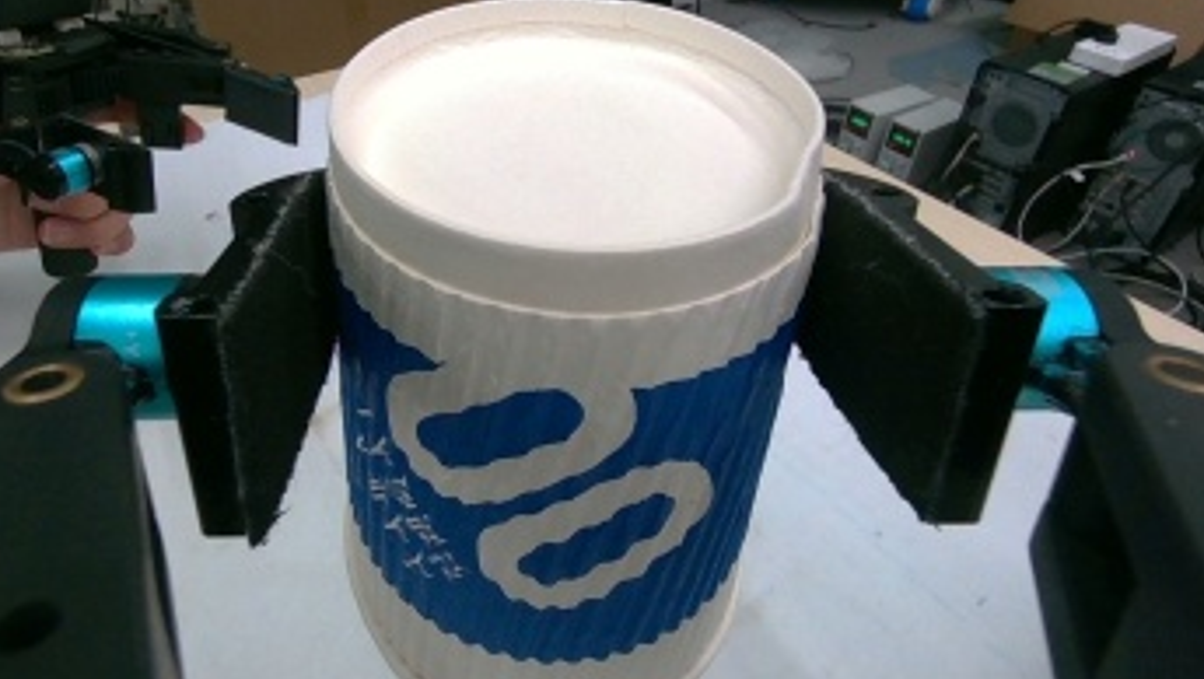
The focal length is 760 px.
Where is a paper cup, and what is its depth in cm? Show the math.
Pixel: (572, 152)
Opposite edges: (341, 341), (789, 341)
Size in pixels = 789 − 341 = 448 px
Real size ≈ 5.3 cm
Depth = focal length × real size ÷ size in pixels = 760 × 5.3 ÷ 448 = 9.0 cm
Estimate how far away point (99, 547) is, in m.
0.052
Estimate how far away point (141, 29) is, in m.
0.327
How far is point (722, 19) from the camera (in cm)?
262.1
